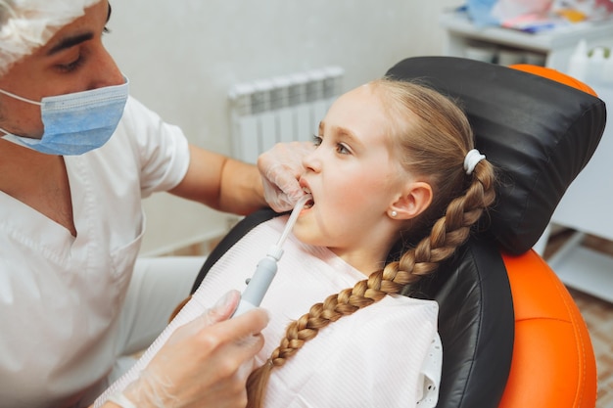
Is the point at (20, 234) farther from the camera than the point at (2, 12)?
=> yes
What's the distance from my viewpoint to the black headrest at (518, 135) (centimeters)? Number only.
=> 120.5
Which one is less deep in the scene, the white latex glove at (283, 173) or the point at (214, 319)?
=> point at (214, 319)
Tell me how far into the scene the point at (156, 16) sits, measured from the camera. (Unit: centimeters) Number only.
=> 189.2
